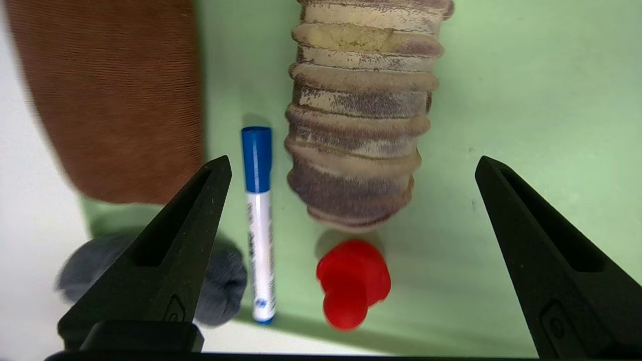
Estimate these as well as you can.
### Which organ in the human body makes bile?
The liver

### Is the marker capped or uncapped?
The marker is capped.

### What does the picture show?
A gripper's two black fingers are over a pale green surface with a ridged brown and cream object, a blue and white marker, a small red object, and brown and grey cloth-like items.

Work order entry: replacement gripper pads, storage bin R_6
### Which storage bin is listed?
Bin R_6

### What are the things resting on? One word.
Table

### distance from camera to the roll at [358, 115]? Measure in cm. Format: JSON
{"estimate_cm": 14}

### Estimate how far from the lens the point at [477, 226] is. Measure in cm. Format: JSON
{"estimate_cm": 19}

